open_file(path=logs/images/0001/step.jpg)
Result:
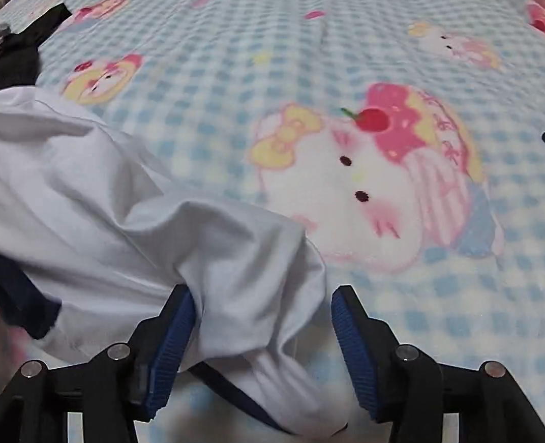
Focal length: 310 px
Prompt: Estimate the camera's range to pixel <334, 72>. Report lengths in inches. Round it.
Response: 12 inches

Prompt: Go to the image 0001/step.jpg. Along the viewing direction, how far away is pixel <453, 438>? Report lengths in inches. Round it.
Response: 4 inches

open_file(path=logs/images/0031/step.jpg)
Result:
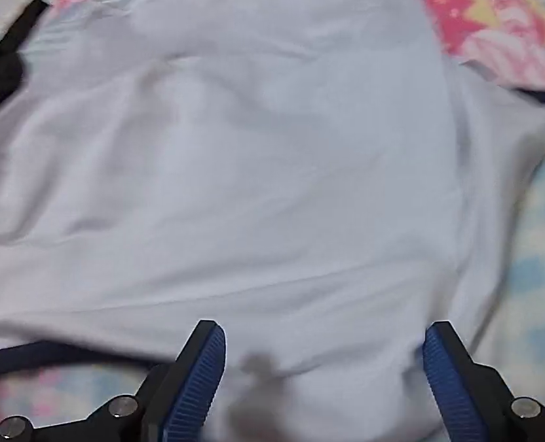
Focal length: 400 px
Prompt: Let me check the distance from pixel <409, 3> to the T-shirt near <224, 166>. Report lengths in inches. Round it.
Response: 7 inches

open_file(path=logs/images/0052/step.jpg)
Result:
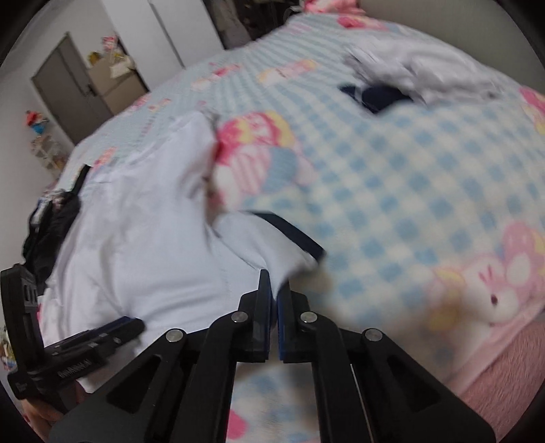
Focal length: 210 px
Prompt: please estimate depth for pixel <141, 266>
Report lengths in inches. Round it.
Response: 7 inches

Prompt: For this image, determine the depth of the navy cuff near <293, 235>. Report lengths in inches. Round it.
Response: 6 inches

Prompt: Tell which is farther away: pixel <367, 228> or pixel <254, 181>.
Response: Pixel <254, 181>

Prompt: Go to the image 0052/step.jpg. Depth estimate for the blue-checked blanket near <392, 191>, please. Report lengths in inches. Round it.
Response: 6 inches

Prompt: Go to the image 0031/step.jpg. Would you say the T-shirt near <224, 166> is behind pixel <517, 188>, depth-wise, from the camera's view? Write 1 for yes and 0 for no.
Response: 1

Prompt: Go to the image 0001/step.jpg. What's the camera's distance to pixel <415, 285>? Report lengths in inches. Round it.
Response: 7 inches

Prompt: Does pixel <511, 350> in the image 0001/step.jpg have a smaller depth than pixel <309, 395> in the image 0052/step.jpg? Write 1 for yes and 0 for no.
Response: 0

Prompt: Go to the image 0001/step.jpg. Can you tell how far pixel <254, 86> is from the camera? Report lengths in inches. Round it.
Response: 11 inches

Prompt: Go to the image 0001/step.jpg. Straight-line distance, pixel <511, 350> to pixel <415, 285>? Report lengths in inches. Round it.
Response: 3 inches

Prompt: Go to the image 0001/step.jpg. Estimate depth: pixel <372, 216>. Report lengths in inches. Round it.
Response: 8 inches

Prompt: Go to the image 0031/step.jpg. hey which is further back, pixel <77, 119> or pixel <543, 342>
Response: Pixel <77, 119>

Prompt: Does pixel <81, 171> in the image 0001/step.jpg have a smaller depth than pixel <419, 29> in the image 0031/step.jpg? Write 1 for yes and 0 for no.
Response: 1

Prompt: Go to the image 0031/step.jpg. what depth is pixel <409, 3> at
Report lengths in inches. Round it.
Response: 10 inches

